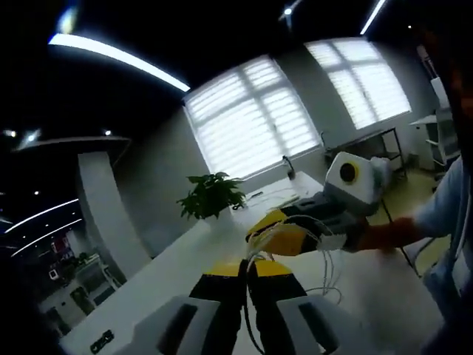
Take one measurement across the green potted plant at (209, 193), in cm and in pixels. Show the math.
Real size ≈ 23.3 cm
Opposite edges: (207, 174), (213, 215)
Size in pixels = √((213 - 207)² + (215 - 174)²) = 41 px
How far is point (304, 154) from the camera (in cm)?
221.9
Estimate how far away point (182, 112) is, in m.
2.405
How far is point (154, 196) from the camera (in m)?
2.787
